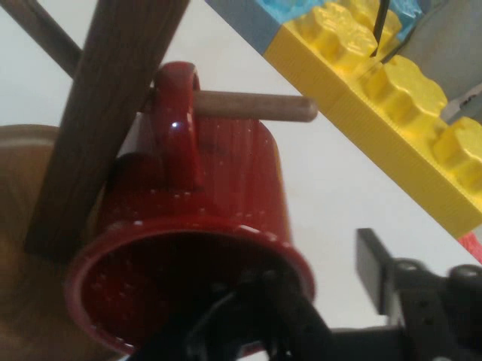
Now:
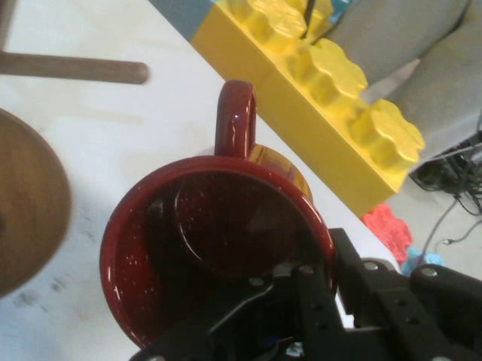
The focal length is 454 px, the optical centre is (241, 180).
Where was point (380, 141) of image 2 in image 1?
[468, 162]
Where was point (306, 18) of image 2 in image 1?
[375, 35]
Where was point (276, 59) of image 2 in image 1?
[347, 79]
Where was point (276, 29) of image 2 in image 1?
[348, 48]
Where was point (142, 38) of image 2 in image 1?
[227, 61]
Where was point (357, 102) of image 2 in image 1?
[436, 121]
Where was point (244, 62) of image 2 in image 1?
[313, 83]
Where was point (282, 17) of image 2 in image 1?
[352, 35]
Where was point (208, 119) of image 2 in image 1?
[299, 144]
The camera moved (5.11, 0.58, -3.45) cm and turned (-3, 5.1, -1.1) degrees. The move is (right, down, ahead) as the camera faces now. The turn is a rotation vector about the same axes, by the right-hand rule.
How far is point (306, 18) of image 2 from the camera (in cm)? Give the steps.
Same point in image 1: (375, 35)
Lens distortion: small
Without the rotation = (375, 35) rotated by (3, -5.1, 1.1) degrees = (337, 14)
Disparity in x = 337 - 306 = 31 px
Pixels from centre = 337 - 241 = 96 px
Depth = (focal length * move right - pixels from centre * move ahead) / disparity = (454 * 5.11 - 96 * (-3.45)) / 31 = (2319.94 - (-331.2)) / 31 = 2651.14 / 31 = 85.5 cm
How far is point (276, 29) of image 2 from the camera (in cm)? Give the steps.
Same point in image 1: (348, 48)
Lens distortion: small
Without the rotation = (348, 48) rotated by (3, -5.1, 1.1) degrees = (310, 26)
Disparity in x = 310 - 276 = 34 px
Pixels from centre = 310 - 241 = 69 px
Depth = (focal length * move right - pixels from centre * move ahead) / disparity = (454 * 5.11 - 69 * (-3.45)) / 34 = (2319.94 - (-238.05)) / 34 = 2557.99 / 34 = 75.2 cm
